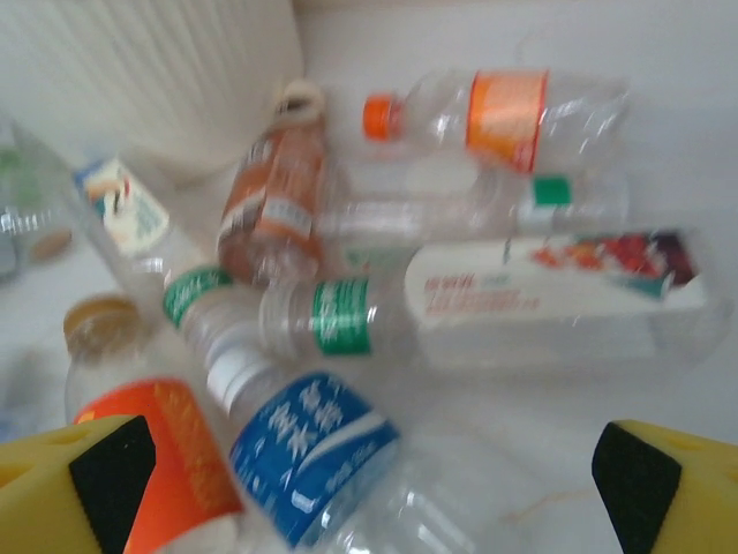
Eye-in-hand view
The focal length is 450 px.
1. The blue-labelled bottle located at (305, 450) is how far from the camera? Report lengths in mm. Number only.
178
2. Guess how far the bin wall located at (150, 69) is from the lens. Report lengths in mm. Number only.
244
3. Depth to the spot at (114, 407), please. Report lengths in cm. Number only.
20
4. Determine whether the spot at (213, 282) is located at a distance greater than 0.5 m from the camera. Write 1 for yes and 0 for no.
0
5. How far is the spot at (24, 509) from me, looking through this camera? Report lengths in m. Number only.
0.06
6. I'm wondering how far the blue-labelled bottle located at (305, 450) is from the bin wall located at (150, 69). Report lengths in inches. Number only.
8
